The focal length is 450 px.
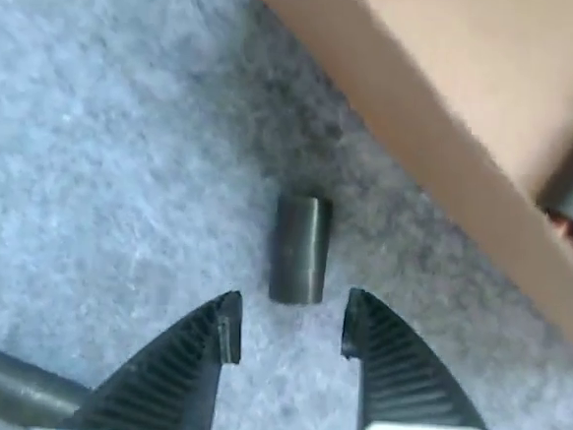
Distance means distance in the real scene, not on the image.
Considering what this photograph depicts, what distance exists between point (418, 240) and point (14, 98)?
15.3 centimetres

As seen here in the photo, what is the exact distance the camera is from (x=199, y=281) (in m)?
0.161

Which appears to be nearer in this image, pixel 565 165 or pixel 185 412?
pixel 185 412

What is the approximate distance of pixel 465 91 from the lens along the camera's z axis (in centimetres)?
15.6

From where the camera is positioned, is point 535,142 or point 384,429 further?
point 535,142

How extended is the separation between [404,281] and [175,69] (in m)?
0.112

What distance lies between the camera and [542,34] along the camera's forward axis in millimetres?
157

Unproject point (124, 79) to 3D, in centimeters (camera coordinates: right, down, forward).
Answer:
(-5.8, -4.8, 16.0)

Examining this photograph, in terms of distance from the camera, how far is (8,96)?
15.8 centimetres

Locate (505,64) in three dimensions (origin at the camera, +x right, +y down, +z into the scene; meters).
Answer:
(0.076, -0.053, 0.157)

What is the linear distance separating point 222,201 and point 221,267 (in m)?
0.024

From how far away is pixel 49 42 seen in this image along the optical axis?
159 mm

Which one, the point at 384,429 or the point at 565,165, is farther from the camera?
the point at 565,165

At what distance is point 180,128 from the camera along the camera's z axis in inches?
6.32

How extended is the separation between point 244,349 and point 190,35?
11.5cm

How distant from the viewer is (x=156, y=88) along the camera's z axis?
6.30 inches

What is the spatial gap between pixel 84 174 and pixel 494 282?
151 millimetres

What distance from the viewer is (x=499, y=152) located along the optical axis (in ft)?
0.511

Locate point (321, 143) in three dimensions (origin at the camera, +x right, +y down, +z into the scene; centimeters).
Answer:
(1.3, -2.6, 16.2)

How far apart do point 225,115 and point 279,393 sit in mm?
102

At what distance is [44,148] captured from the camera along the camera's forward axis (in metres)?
0.159
